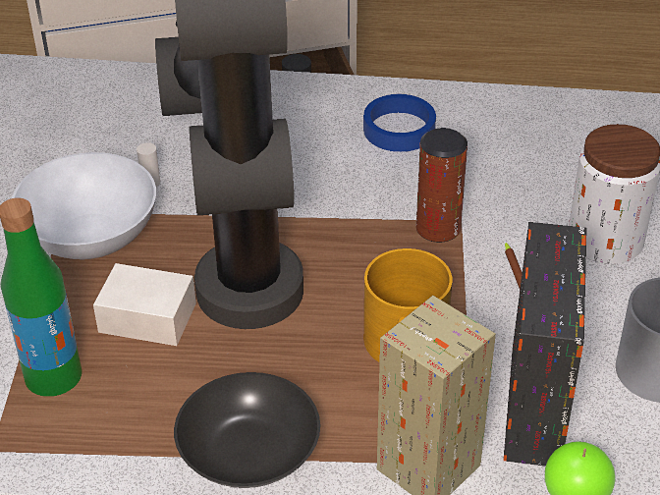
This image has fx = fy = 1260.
(1) The point at (x=427, y=290) is how far from the camera (metres)?
Solution: 1.37
(2) Camera-wise, the box located at (x=433, y=399) or the can located at (x=441, y=184), which is closer?
Solution: box
(3) Work out which of the bowl located at (x=88, y=203) and the point at (x=44, y=336) is closer to the camera.
Solution: point at (x=44, y=336)
